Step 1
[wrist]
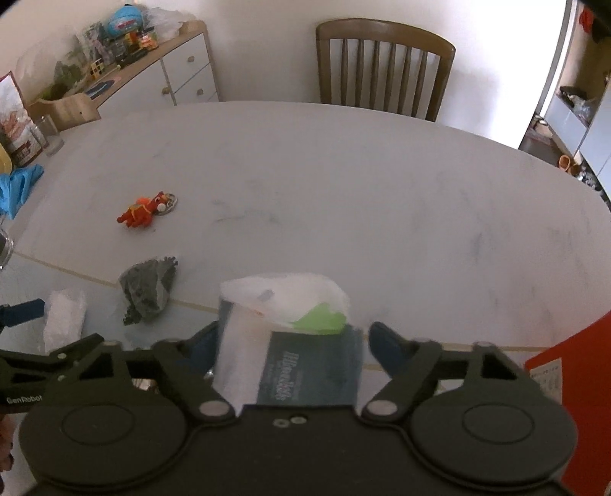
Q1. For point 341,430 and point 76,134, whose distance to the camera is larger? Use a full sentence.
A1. Between point 341,430 and point 76,134, the one lying at greater depth is point 76,134.

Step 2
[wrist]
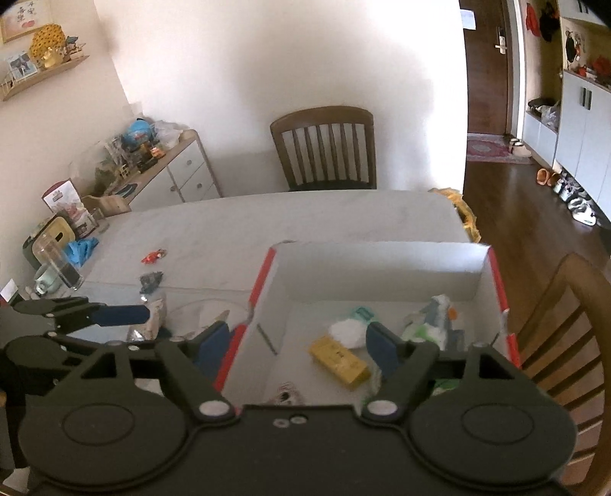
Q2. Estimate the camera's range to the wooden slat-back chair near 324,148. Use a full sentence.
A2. In this image, the depth of the wooden slat-back chair near 324,148 is roughly 1207 mm.

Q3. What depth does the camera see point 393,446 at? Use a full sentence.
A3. The depth of point 393,446 is 44 mm.

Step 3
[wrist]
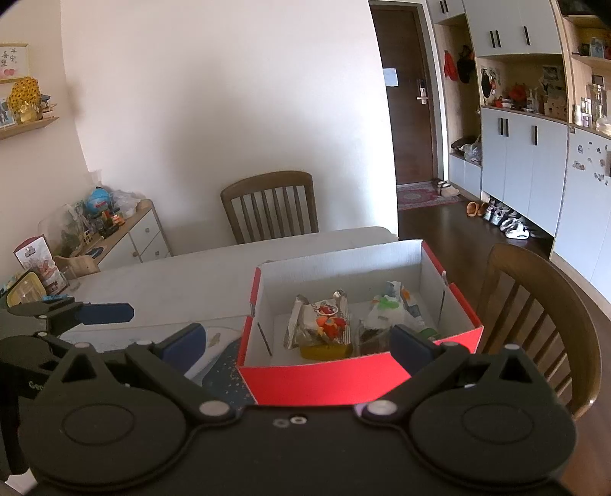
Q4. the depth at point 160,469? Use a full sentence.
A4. Seen from the camera, point 160,469 lies at a depth of 35 mm.

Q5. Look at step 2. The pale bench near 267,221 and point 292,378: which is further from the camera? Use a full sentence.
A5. Measured from the camera, the farther of the pale bench near 267,221 and point 292,378 is the pale bench near 267,221.

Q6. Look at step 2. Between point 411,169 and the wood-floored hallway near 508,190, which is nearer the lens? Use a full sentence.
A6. Of the two, the wood-floored hallway near 508,190 and point 411,169, the one nearest the camera is point 411,169.

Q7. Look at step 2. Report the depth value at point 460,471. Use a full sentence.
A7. The distance between the lens and point 460,471 is 33 mm.

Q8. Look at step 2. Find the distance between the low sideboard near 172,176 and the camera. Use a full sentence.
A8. The low sideboard near 172,176 is at a depth of 1098 mm.

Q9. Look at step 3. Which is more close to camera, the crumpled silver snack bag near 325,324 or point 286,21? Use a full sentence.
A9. Between the crumpled silver snack bag near 325,324 and point 286,21, the lens is nearest to the crumpled silver snack bag near 325,324.

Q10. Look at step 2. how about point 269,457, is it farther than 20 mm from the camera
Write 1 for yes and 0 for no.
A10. 1

